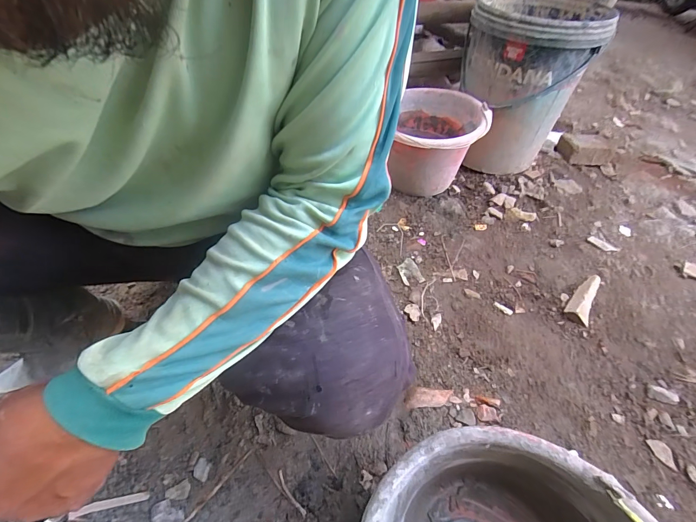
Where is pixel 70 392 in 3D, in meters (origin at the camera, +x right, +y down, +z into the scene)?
(-0.173, 0.082, 0.204)

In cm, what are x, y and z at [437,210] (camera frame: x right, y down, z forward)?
(23.0, -13.1, 88.2)

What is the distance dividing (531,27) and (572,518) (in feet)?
2.838

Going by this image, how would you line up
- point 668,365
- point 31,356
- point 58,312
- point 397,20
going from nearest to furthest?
point 397,20, point 58,312, point 31,356, point 668,365

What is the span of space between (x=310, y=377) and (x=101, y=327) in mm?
508

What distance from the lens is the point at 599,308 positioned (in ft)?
2.430

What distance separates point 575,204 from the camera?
3.133 feet

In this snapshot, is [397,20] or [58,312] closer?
[397,20]

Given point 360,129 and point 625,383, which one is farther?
point 625,383

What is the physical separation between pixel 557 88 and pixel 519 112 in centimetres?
9.4

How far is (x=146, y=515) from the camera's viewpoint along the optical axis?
46.2 cm

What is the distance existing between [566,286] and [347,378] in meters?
0.695

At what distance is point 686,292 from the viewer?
77.5cm

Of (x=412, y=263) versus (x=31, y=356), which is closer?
(x=31, y=356)

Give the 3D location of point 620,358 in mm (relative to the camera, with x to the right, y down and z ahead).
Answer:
(529, 190, 679)

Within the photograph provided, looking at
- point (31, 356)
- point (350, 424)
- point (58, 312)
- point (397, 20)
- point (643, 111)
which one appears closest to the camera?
point (397, 20)

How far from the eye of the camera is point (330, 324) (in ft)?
0.895

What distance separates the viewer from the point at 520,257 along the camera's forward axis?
0.807 meters

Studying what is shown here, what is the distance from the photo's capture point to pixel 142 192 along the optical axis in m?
0.269

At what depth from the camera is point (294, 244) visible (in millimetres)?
255

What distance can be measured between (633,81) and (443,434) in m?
2.050

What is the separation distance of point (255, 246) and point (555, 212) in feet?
3.002

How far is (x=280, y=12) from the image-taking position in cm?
16.5
